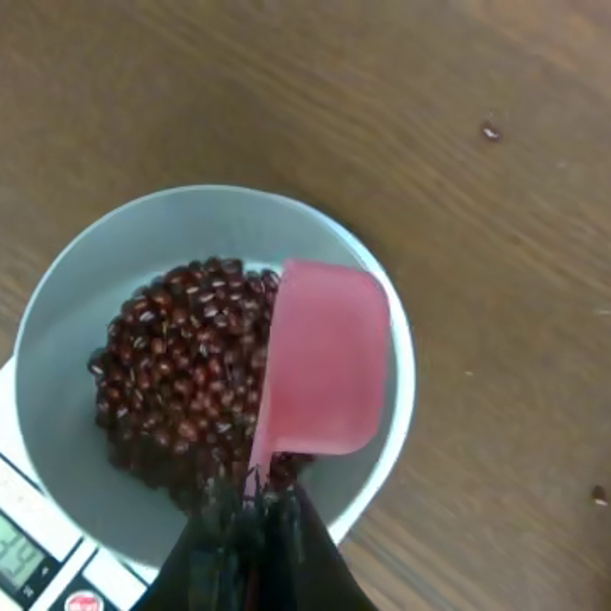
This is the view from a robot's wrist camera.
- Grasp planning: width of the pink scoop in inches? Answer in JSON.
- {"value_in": 1.0}
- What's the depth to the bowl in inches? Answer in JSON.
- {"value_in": 7.6}
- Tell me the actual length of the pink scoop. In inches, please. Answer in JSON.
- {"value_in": 1.6}
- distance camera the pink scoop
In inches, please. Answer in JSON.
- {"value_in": 4.4}
